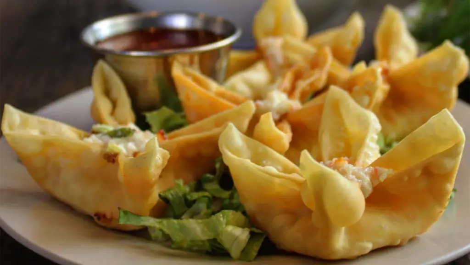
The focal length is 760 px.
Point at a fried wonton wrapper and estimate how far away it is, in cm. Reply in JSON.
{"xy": [339, 198], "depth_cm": 21.6}
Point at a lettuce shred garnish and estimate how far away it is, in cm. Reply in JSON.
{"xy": [203, 219], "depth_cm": 24.5}
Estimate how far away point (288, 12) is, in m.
0.337
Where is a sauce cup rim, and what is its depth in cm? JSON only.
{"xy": [163, 52], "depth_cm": 30.3}
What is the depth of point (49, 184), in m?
0.256
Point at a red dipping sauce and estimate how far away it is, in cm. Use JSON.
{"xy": [159, 40], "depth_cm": 33.3}
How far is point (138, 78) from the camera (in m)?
0.308
